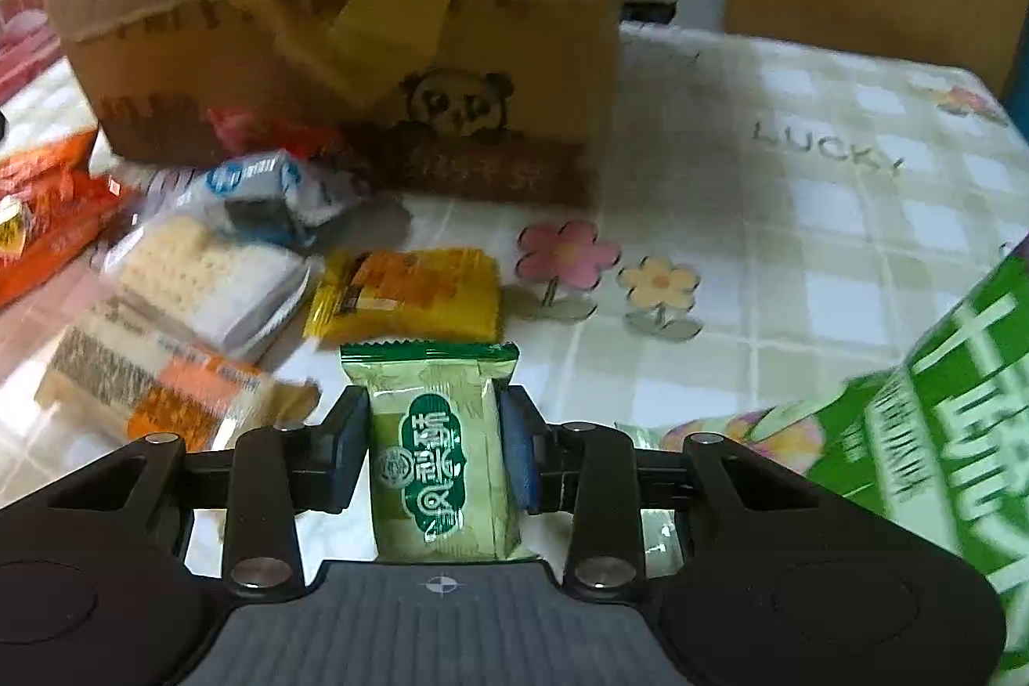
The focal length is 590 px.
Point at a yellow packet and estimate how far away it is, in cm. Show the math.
Position in the image: (424, 295)
Opposite edges: (314, 297), (499, 295)
Apparent size = √((499 − 314)² + (297 − 295)²) = 185 px
Actual size ≈ 7.1 cm
Distance from the camera = focal length × actual size ÷ apparent size = 590 × 7.1 ÷ 185 = 22.6 cm
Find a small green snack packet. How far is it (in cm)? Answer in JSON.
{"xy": [442, 503], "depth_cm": 10.7}
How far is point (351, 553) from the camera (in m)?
0.157
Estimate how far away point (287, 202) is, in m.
0.219
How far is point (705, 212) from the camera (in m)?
0.236
